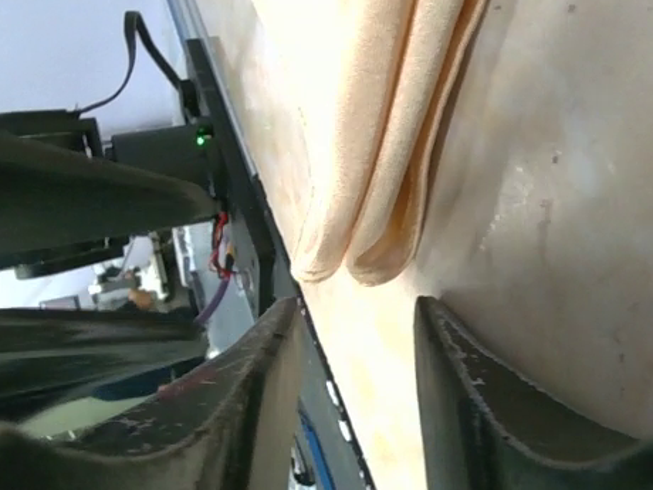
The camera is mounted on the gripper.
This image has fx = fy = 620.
camera depth of pixel [345, 233] = 13.9 cm
camera depth of pixel [269, 475] = 11.7 cm
camera depth of pixel [550, 300] = 10.0 cm
camera depth of pixel [185, 396] = 8.9 cm
camera depth of pixel [144, 151] = 36.3 cm
camera depth of pixel [34, 387] = 12.6 cm
pixel [366, 406] depth value = 22.2 cm
